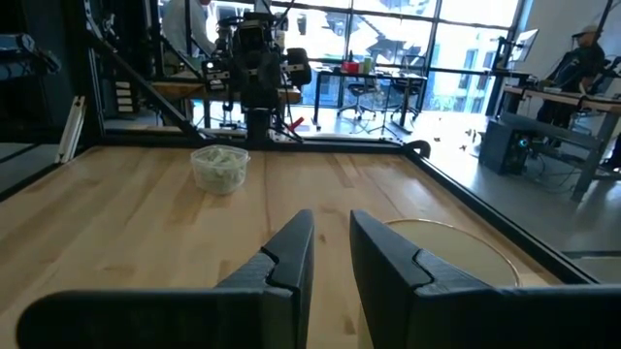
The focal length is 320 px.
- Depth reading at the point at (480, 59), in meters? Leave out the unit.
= 4.198
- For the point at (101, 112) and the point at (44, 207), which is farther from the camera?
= point at (101, 112)
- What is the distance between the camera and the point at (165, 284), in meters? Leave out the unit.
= 0.322
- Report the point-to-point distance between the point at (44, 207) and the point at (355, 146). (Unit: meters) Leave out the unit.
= 0.608
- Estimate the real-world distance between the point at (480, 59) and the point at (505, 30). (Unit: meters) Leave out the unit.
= 0.453
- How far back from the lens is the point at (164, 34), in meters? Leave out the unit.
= 1.698
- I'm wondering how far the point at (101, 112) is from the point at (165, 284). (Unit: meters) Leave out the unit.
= 0.533
